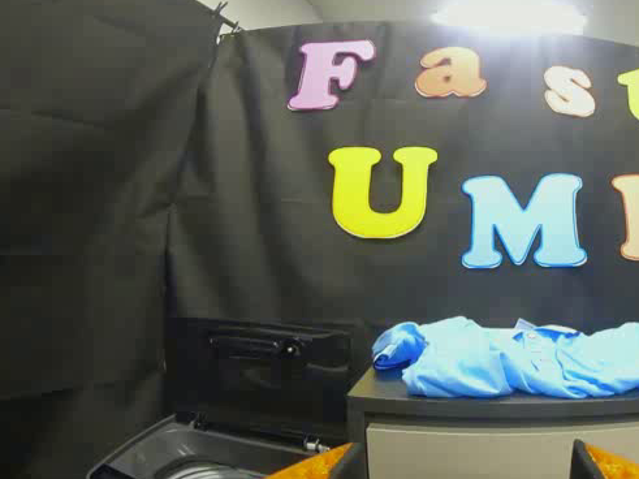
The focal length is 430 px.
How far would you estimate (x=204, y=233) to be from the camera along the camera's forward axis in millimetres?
1251

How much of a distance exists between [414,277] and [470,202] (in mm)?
299

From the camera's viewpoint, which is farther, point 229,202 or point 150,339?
point 229,202

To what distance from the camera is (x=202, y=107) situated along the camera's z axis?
133.4 cm

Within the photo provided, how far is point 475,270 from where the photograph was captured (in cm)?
112.6

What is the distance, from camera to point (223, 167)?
129.8cm

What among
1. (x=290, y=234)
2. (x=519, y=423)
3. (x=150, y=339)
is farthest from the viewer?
(x=290, y=234)

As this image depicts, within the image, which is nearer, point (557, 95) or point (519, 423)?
point (519, 423)

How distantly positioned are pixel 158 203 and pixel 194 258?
0.712ft

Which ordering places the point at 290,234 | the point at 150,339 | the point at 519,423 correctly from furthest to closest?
the point at 290,234
the point at 150,339
the point at 519,423

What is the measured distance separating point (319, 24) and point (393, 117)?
565 millimetres

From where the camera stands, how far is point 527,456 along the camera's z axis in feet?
0.93

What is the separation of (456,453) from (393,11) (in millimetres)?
3166

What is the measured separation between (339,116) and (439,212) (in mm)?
486

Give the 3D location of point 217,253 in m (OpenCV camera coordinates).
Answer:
(-0.306, 0.038, 1.246)

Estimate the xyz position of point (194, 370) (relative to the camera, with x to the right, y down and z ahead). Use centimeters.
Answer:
(-24.8, 25.8, 73.7)

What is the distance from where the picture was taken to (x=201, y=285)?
1.22 metres

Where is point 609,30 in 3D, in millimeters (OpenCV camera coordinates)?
(1829, -1830, 2183)

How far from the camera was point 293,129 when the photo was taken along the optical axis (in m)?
1.34

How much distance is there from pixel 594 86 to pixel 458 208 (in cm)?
68.3

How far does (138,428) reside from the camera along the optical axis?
992mm

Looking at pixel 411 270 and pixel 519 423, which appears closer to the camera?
pixel 519 423

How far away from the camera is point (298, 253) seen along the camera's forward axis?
1258 millimetres
